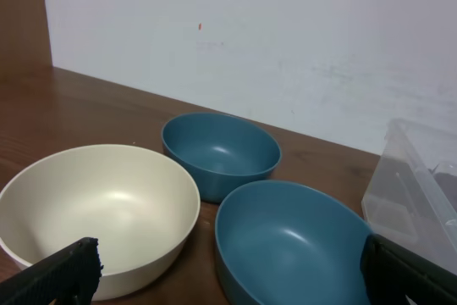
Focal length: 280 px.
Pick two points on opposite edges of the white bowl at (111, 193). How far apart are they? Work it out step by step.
Real size ≈ 16.3 cm
Edge pixels: (14, 177), (180, 249)
Size in the image = √((180 − 14)² + (249 − 177)²) = 181 px
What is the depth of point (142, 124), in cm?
50.7
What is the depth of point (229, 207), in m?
0.287
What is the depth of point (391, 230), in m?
0.308
